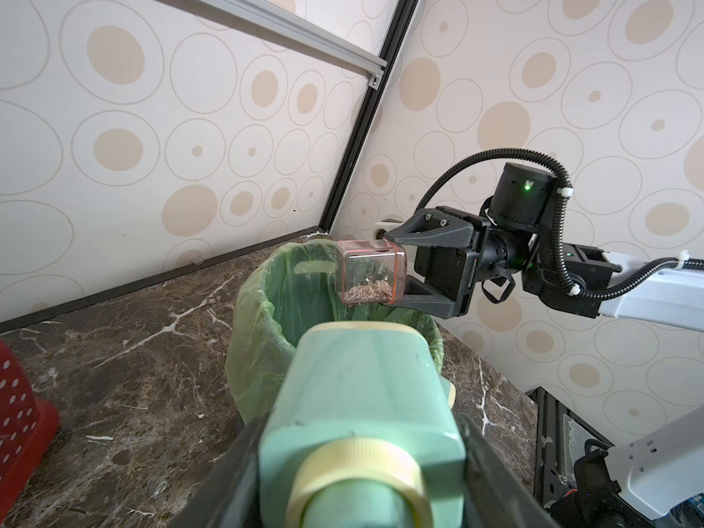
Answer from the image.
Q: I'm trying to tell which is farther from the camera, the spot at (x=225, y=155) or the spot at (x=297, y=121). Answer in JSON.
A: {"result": "spot at (x=297, y=121)"}
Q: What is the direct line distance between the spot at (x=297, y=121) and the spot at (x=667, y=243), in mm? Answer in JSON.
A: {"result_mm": 758}
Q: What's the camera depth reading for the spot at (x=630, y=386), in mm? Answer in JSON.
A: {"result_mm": 628}
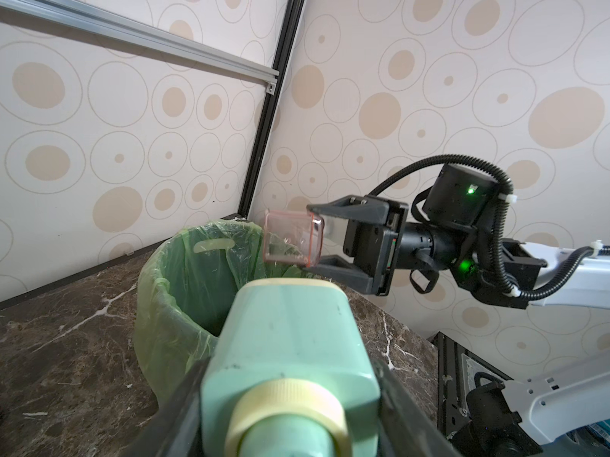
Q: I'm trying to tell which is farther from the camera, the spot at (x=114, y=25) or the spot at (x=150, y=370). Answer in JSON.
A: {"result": "spot at (x=114, y=25)"}
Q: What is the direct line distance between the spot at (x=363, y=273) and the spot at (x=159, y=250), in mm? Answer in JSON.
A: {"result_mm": 232}
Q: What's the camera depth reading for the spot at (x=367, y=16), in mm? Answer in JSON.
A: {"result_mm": 633}
